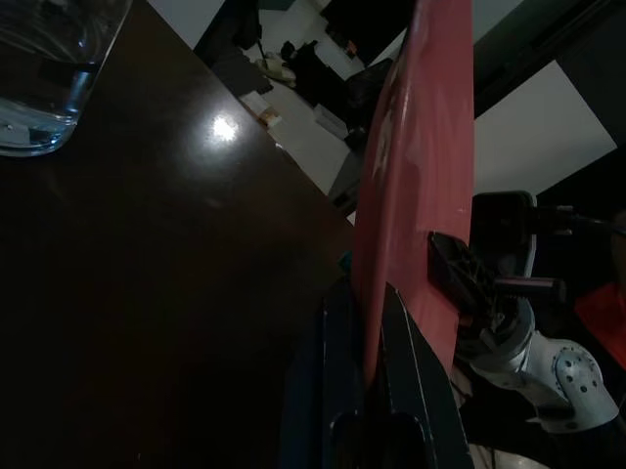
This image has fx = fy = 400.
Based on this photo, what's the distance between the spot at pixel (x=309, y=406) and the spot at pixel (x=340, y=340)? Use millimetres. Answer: 14 millimetres
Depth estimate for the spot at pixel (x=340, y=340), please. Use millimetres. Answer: 75 millimetres
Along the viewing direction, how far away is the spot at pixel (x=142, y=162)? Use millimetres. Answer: 255 millimetres
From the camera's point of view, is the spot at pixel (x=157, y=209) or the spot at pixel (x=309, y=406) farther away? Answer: The spot at pixel (x=157, y=209)
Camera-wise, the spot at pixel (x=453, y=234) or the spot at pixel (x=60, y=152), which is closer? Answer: The spot at pixel (x=60, y=152)
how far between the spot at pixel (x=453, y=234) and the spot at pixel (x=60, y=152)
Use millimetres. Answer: 231 millimetres
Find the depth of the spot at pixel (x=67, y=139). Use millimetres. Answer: 217 millimetres
